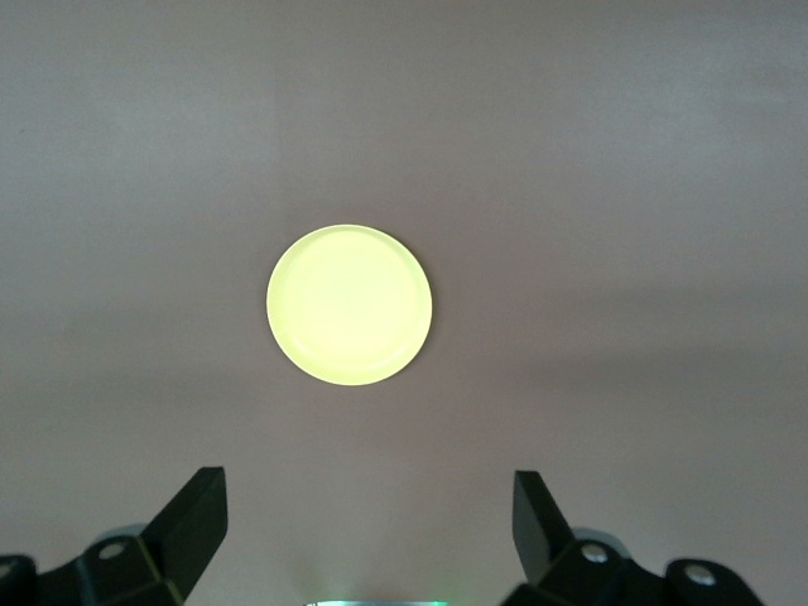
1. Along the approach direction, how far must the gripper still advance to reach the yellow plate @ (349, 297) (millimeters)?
402
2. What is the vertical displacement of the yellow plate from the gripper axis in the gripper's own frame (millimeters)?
22 up
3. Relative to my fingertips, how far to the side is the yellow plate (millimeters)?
52 left
